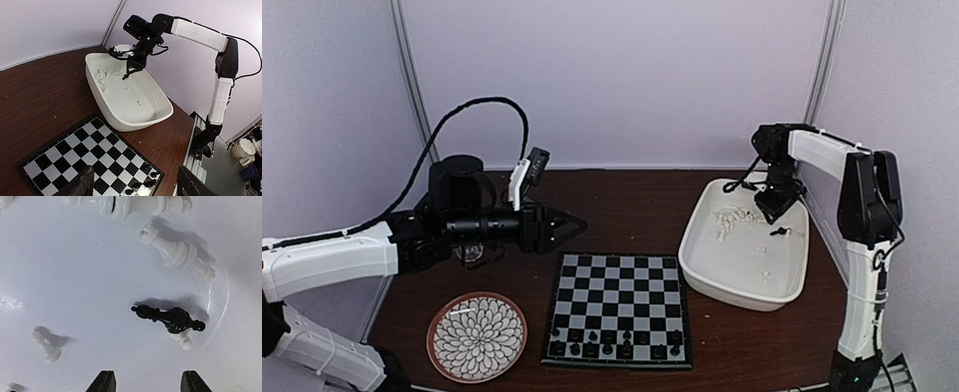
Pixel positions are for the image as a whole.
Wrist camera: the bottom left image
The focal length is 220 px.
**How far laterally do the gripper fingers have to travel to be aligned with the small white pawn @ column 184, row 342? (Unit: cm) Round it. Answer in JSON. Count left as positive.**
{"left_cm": -3}

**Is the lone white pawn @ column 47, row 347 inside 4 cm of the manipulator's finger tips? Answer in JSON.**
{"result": false}

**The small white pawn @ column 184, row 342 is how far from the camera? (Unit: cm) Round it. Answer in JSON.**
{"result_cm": 17}

